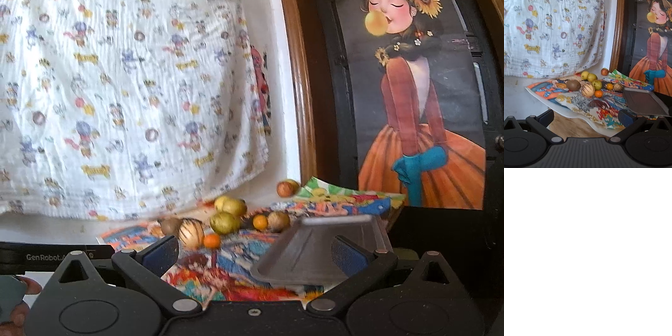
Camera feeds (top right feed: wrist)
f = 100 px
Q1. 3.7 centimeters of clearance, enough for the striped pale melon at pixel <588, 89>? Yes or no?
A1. no

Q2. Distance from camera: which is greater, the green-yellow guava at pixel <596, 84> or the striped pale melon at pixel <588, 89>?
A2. The green-yellow guava is deeper.

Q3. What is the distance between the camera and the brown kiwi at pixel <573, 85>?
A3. The depth is 40.5 centimeters.

